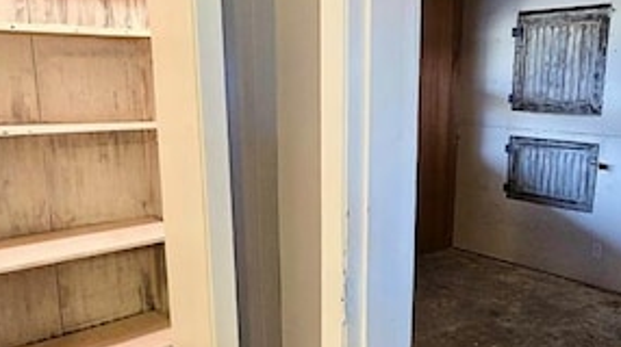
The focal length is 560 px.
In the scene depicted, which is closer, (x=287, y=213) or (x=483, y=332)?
(x=287, y=213)

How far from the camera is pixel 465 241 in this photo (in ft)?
16.4

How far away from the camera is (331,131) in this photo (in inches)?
42.3

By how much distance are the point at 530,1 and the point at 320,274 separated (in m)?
3.85

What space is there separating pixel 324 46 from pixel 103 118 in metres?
1.23

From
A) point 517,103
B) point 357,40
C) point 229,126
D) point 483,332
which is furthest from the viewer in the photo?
point 517,103

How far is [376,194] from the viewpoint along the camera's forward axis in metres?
1.10

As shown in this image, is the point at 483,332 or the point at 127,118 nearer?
the point at 127,118

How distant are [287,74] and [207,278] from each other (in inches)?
18.5

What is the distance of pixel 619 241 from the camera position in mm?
3806

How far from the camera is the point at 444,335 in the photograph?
332 cm

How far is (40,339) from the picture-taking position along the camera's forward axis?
200 centimetres

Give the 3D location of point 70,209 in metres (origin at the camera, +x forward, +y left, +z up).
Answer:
(2.03, 0.83, -0.13)

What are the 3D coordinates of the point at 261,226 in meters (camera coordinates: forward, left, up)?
(1.29, 0.11, -0.12)

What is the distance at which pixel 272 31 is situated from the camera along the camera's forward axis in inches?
48.4

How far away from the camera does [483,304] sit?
3745mm

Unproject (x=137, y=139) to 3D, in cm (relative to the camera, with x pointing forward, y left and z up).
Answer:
(213, 63, 12)

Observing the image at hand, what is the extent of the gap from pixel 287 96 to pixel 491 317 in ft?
9.37

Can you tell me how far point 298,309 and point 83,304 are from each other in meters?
1.15

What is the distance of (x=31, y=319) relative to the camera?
1986 millimetres

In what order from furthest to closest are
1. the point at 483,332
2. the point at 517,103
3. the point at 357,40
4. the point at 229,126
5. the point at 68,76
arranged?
the point at 517,103, the point at 483,332, the point at 68,76, the point at 229,126, the point at 357,40

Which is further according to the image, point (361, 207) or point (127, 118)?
point (127, 118)

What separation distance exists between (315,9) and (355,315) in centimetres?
61
